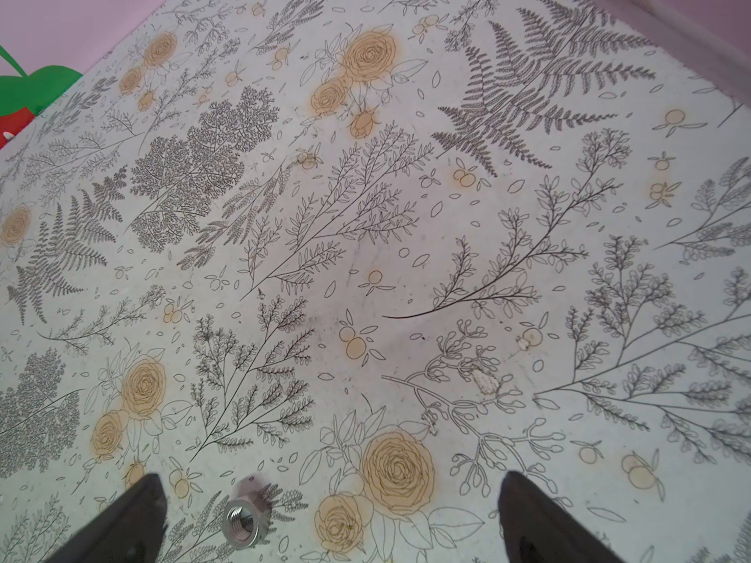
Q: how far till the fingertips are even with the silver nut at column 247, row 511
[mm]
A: 65 mm.
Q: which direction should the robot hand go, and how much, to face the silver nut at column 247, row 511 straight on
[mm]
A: 50 mm to the left, 105 mm down.
